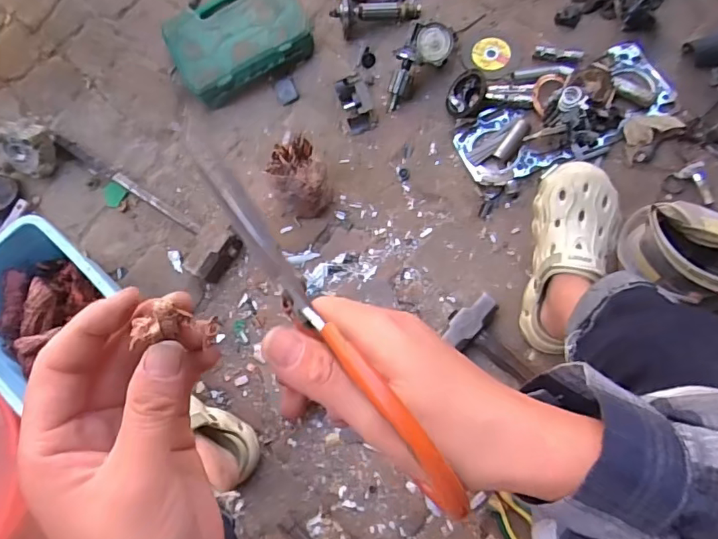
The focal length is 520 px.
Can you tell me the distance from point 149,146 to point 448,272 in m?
0.569

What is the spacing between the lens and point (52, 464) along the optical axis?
8.00 inches

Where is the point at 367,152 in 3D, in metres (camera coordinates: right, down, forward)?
(0.014, -0.192, 0.847)

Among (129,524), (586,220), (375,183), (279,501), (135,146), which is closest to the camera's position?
(129,524)

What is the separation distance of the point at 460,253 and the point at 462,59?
0.324 meters

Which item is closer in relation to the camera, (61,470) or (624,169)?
(61,470)

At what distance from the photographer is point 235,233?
2.674ft

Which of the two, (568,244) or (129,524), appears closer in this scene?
(129,524)

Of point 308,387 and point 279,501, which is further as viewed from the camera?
point 279,501

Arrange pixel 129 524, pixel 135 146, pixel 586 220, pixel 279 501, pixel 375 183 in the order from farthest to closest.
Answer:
pixel 135 146 → pixel 375 183 → pixel 279 501 → pixel 586 220 → pixel 129 524

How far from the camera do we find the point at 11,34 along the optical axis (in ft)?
3.320

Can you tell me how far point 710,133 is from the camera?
0.733m

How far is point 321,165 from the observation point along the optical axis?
2.505 ft

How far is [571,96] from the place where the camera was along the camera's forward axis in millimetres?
746

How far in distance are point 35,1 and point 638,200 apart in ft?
3.763

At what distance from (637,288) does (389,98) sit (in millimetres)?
532

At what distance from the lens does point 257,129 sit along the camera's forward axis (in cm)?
88.6

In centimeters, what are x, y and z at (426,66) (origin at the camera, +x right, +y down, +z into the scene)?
(10.9, -32.8, 83.7)

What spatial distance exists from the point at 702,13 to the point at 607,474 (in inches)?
33.22

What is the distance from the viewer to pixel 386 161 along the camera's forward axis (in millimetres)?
837

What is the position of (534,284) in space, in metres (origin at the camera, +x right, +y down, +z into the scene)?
(0.237, 0.020, 0.698)

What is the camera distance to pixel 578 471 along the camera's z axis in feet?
0.666

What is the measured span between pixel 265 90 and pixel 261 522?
27.37 inches
